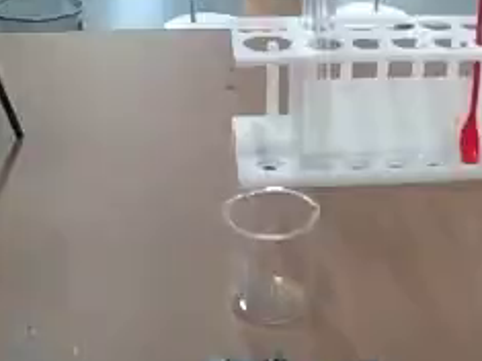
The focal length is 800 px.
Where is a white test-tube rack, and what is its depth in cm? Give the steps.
Position in the image: (374, 95)
Endpoints: (399, 21), (401, 183)
Size in pixels = √((401 - 399)² + (183 - 21)²) = 162 px
Physical size ≈ 11.1 cm
Distance = focal length × physical size / size in pixels = 800 × 11.1 / 162 = 54.8 cm
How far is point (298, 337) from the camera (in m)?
0.41
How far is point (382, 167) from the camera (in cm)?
55.9
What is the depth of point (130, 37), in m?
0.77
